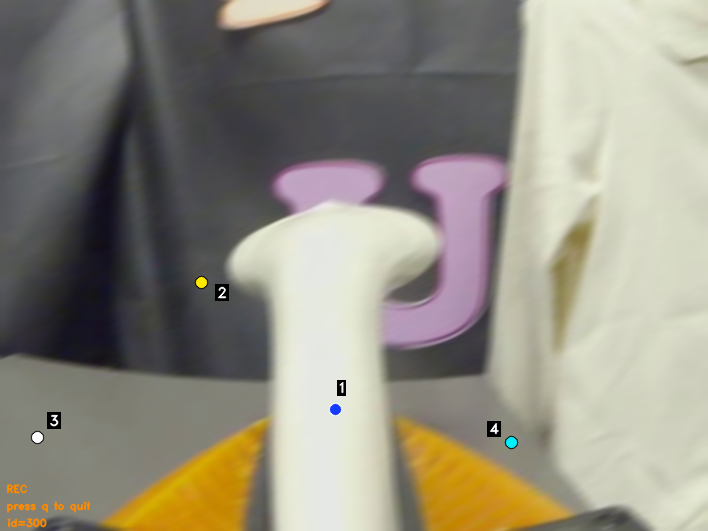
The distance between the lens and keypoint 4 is 280 millimeters.
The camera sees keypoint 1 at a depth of 122 millimeters.
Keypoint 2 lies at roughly 685 millimeters from the camera.
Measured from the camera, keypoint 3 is 261 millimeters away.
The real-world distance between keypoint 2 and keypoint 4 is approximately 531 millimeters.
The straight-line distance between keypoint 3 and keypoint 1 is 275 millimeters.
